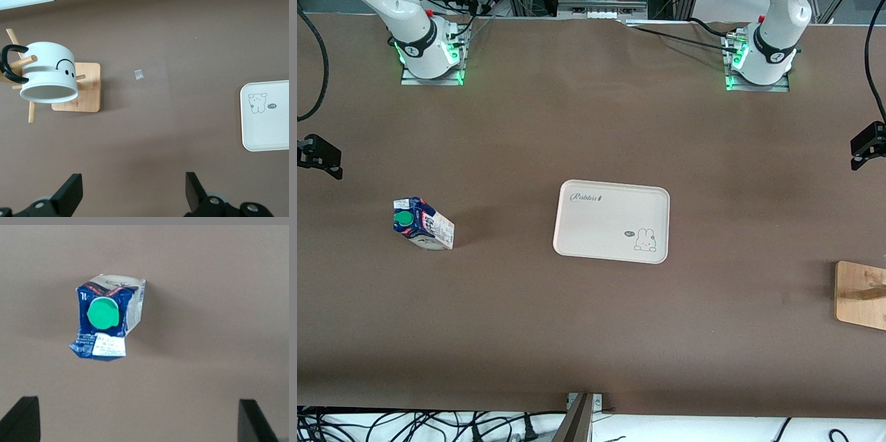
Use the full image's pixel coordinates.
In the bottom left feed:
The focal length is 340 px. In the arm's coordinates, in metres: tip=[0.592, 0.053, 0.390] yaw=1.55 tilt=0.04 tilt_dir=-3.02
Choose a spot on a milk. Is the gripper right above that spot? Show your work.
Milk: pixel (108, 318)
Where the gripper would land: (157, 303)
Gap right in the picture ~ -0.047 m
Gap up in the picture ~ 0.010 m, after correcting for the viewing angle (in raw pixels, the point is below the landing spot)
Picture right, in the arm's axes = (cos(yaw), sin(yaw)) = (cos(1.55), sin(1.55)) = (0.021, 1.000)
Picture up, in the arm's axes = (-sin(yaw), cos(yaw)) = (-1.000, 0.021)
Move = gap right * picture right + gap up * picture up = -0.047 * (0.021, 1.000) + 0.010 * (-1.000, 0.021) = (-0.011, -0.047) m
Target = tip + move = (0.592, 0.053) + (-0.011, -0.047) = (0.581, 0.006) m
Length of the move = sqrt((-0.011)**2 + (-0.047)**2) = 0.048 m
Lined up (within 0.02 m)? 0.048 >= 0.02, so no
